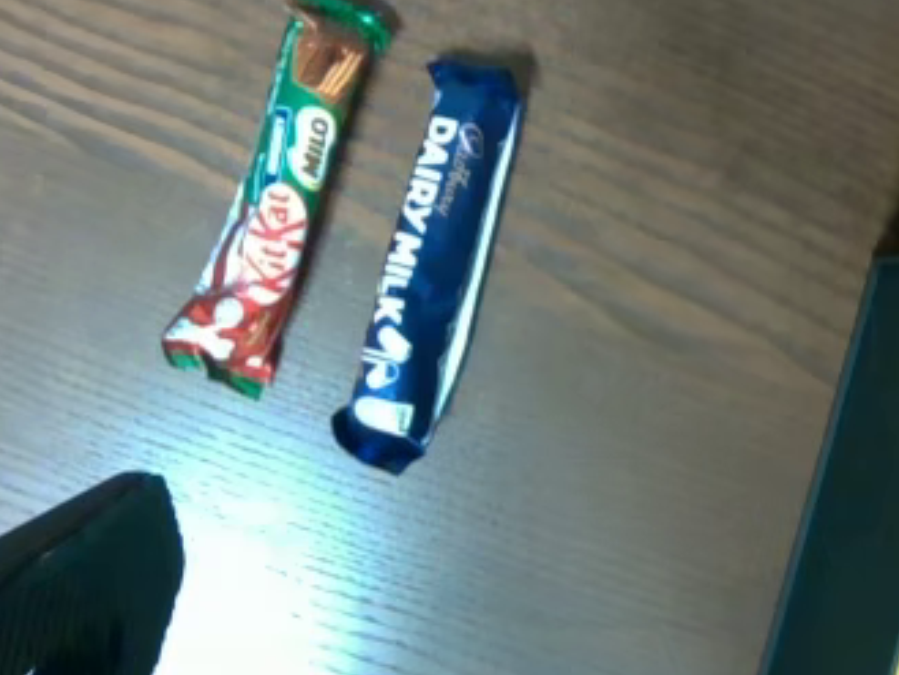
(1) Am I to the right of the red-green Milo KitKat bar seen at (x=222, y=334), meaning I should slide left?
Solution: yes
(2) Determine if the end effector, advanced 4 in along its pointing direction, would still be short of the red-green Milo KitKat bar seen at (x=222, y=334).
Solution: yes
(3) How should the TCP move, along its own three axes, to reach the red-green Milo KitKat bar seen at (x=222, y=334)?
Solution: left by 4.7 in, then down by 3.8 in, then forward by 6.9 in
